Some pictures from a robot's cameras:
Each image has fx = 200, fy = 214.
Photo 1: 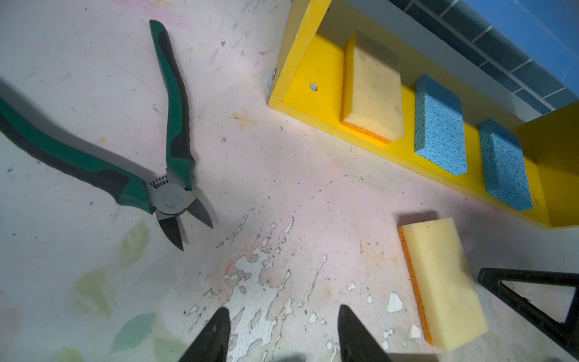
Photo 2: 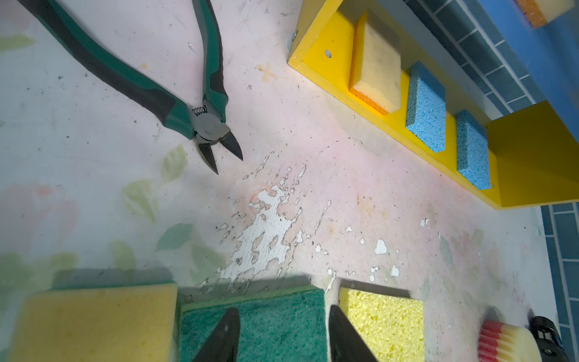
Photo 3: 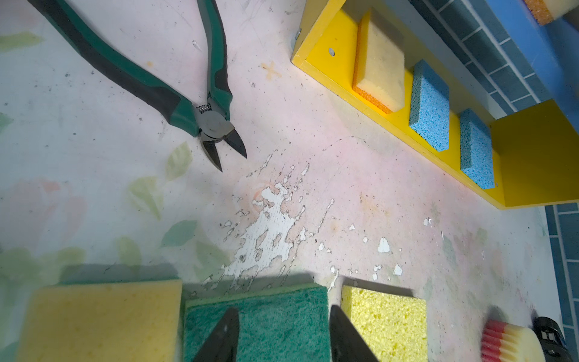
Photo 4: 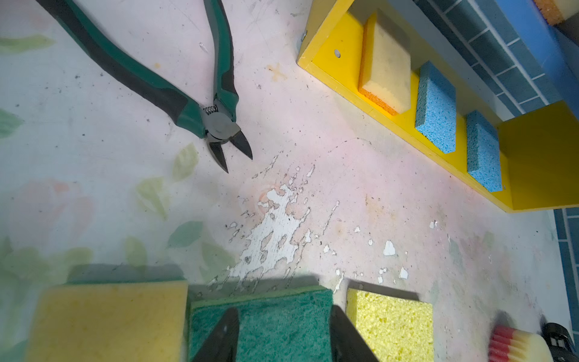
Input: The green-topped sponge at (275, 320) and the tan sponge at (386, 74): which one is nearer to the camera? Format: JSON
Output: {"answer": "green-topped sponge"}
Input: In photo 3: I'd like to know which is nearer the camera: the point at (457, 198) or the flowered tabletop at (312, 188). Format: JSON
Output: {"answer": "flowered tabletop at (312, 188)"}
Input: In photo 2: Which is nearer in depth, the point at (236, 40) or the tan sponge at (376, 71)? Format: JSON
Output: {"answer": "point at (236, 40)"}
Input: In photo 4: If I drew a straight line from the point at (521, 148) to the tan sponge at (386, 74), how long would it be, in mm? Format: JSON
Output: {"answer_mm": 404}
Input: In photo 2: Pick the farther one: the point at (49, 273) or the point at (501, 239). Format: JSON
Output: {"answer": "point at (501, 239)"}
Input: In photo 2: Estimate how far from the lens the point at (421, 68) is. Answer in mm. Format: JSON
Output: {"answer_mm": 320}
